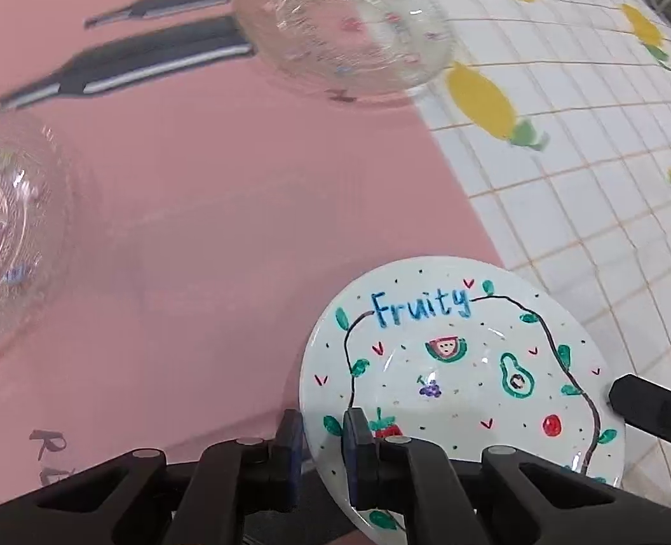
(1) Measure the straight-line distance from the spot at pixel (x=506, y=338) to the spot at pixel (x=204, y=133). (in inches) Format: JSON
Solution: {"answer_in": 7.0}
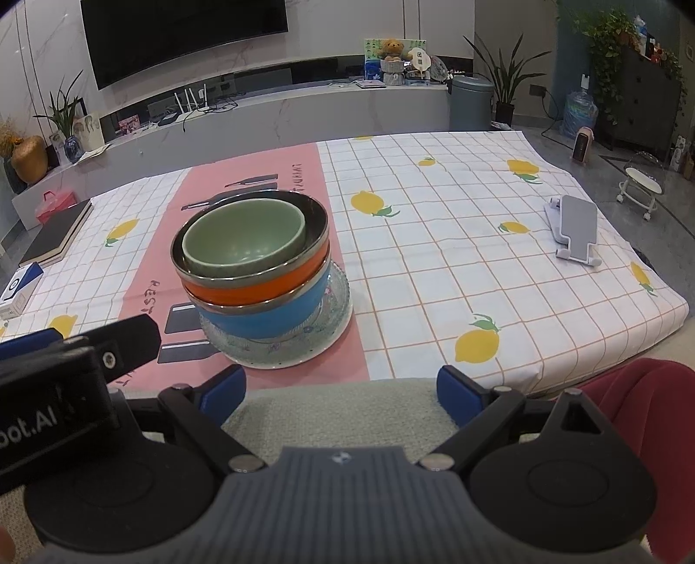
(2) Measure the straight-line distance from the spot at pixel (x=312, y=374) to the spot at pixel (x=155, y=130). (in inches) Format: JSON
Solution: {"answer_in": 72.1}
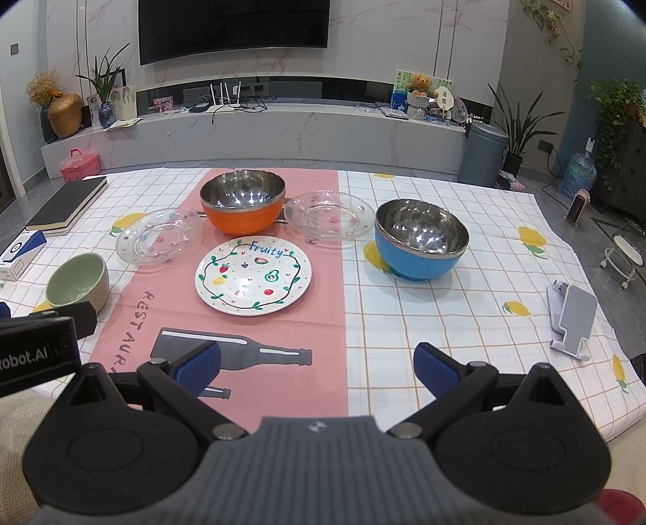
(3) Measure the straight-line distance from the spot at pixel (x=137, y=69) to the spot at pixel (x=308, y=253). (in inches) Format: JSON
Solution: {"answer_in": 76.4}
